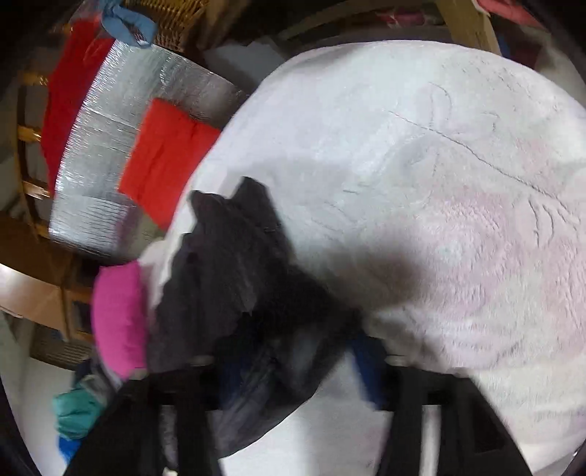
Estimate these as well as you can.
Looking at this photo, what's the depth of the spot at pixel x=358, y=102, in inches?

Its depth is about 7.0 inches.

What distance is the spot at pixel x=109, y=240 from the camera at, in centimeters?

It's roughly 77.3 centimeters from the lens.

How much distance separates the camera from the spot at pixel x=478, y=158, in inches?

3.8 inches or so.

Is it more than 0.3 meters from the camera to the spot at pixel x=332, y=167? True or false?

false

